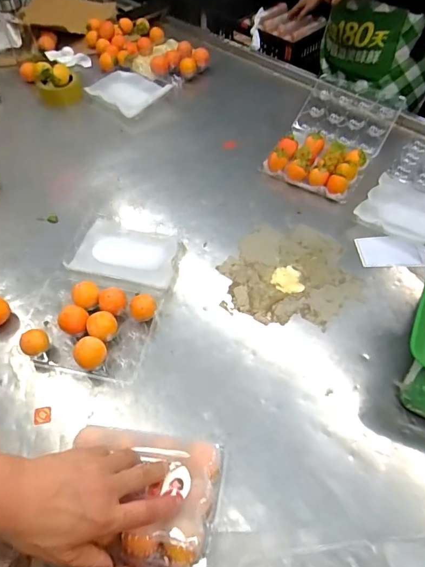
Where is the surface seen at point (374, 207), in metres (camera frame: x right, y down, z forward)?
(0.295, -0.139, 0.760)

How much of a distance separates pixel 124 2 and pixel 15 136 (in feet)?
2.16

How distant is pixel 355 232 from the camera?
29.73 inches

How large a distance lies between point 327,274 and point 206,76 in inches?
26.13

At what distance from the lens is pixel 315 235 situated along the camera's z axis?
2.490ft

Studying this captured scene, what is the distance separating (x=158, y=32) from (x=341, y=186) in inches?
28.89

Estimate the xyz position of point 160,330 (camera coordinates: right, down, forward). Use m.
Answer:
(-0.080, 0.072, 0.641)

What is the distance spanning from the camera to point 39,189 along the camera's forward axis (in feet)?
2.80

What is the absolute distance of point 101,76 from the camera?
1043 mm

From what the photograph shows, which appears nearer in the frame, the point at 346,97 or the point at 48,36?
the point at 346,97

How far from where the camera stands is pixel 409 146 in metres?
0.86

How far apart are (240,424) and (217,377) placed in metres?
0.07

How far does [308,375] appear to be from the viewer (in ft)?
1.98

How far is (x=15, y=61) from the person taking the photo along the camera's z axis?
1.09 metres

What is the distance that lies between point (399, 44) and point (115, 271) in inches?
34.19

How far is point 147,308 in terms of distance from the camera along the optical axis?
2.012ft

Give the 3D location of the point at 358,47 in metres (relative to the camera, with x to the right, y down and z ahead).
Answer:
(0.361, -0.585, 1.028)

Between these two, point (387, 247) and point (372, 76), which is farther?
point (372, 76)

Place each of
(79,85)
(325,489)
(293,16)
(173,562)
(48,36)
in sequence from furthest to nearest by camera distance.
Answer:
(293,16) > (48,36) > (79,85) > (325,489) > (173,562)

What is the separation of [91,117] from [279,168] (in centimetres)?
47.3

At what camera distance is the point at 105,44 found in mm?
1117

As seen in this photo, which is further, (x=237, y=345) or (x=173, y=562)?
(x=237, y=345)

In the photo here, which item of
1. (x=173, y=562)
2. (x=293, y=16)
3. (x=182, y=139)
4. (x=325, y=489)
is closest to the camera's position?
(x=173, y=562)
